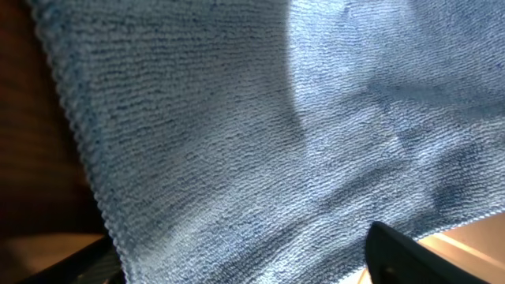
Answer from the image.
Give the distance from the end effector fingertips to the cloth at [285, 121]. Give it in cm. 4.8
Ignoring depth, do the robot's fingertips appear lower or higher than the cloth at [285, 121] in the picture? lower
